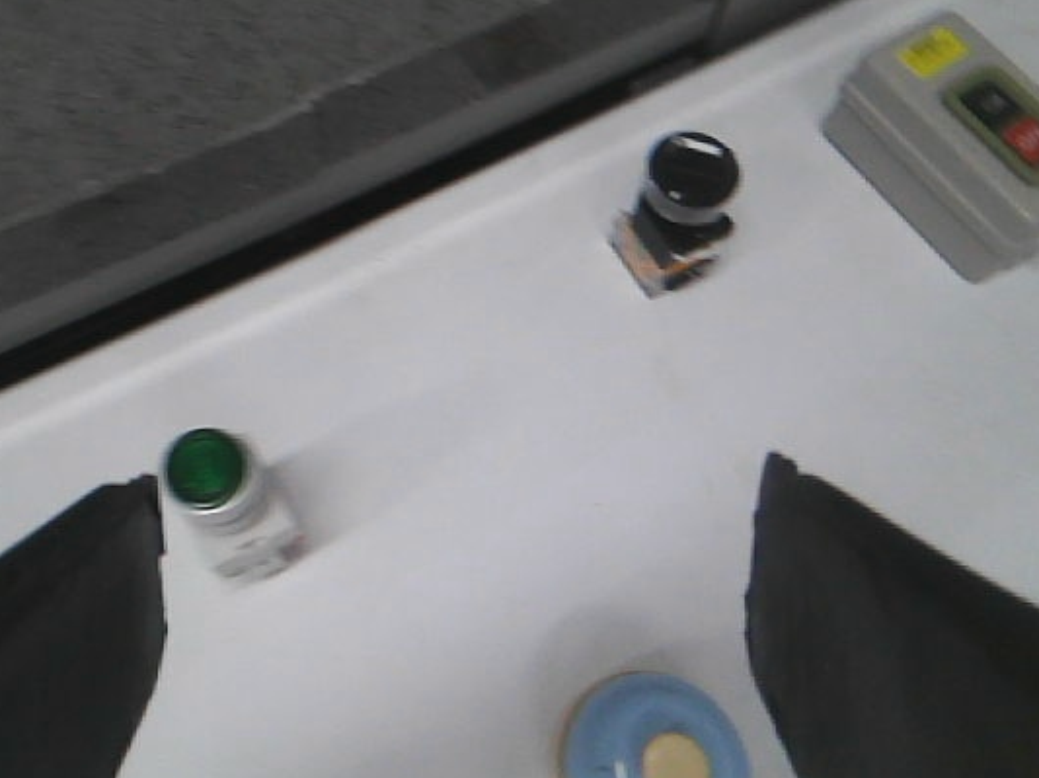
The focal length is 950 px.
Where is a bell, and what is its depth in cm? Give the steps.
Location: (657, 761)
Endpoints: (562, 750), (743, 750)
Span in pixels = 743 - 562 = 181 px
Actual span: about 5.5 cm
Distance from the camera = focal length * actual span / span in pixels = 950 * 5.5 / 181 = 28.9 cm
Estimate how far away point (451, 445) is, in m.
0.364
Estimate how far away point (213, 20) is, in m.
0.335
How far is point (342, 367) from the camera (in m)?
0.378
